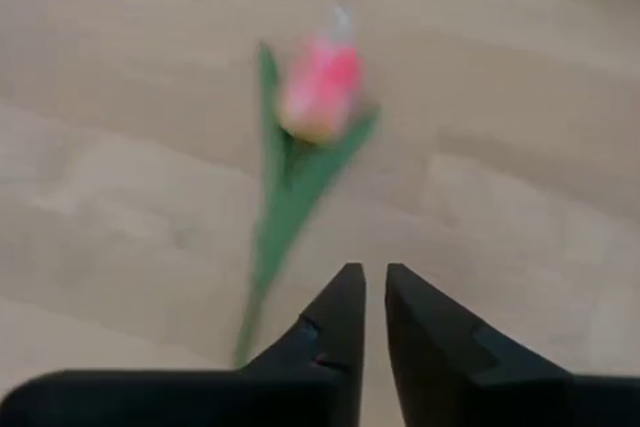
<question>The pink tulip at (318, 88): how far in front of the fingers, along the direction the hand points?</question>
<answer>approximately 9.1 cm</answer>
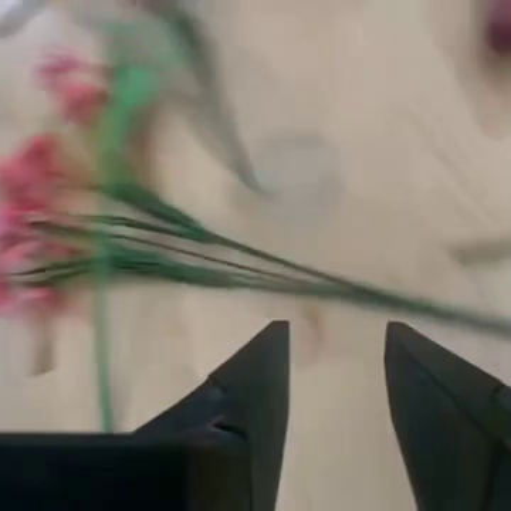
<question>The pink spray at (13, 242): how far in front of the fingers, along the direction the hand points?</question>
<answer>approximately 18.8 cm</answer>
